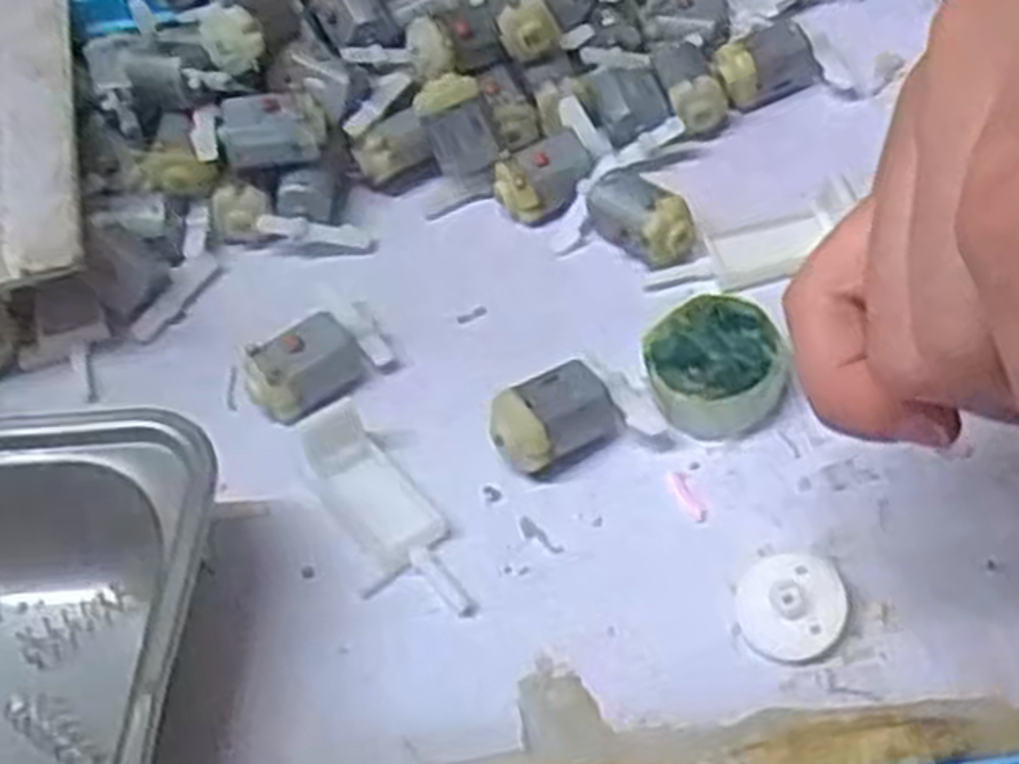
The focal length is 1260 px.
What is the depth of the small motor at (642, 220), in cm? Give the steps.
Endpoints: (591, 185), (695, 252)
Actual size ≈ 3.3 cm
Size in pixels = √((695 − 591)² + (252 − 185)²) = 124 px
Depth = focal length × actual size / size in pixels = 1260 × 3.3 / 124 = 33.5 cm
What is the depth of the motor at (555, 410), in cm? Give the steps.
Endpoints: (494, 446), (608, 388)
Actual size ≈ 3.0 cm
Size in pixels = √((608 − 494)² + (446 − 388)²) = 128 px
Depth = focal length × actual size / size in pixels = 1260 × 3.0 / 128 = 29.5 cm
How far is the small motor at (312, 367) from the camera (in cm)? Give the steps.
Endpoints: (249, 396), (356, 338)
Actual size ≈ 3.1 cm
Size in pixels = √((356 − 249)² + (396 − 338)²) = 122 px
Depth = focal length × actual size / size in pixels = 1260 × 3.1 / 122 = 32.0 cm
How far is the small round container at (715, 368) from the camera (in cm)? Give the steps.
Endpoints: (642, 361), (790, 361)
Actual size ≈ 3.6 cm
Size in pixels = 790 − 642 = 148 px
Depth = focal length × actual size / size in pixels = 1260 × 3.6 / 148 = 30.6 cm
